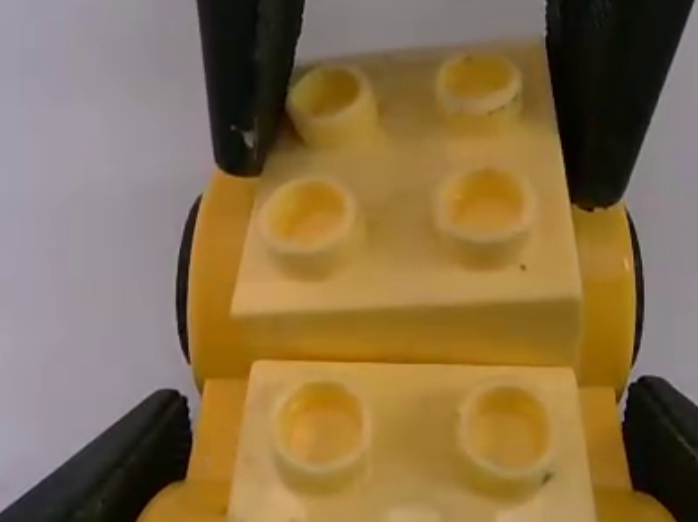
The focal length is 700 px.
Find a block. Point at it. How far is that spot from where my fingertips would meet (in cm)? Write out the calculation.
Where the fingertips would meet: pixel (404, 424), depth ≈ 9.5 cm
Block: pixel (388, 478), depth ≈ 6.2 cm
Ahead = object depth - fingertip depth = 6.2 - 9.5 = -3.3 cm
Right of the fingertips ≈ -0.2 cm
Down from the fingertips ≈ -0.7 cm
Straight-line distance = √(ahead² + right² + down²) = √((-3.3)² + (-0.2)² + (-0.7)²) = 3.4 cm
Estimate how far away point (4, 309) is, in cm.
11.5
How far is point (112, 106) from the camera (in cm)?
14.5
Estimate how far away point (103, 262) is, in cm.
12.1
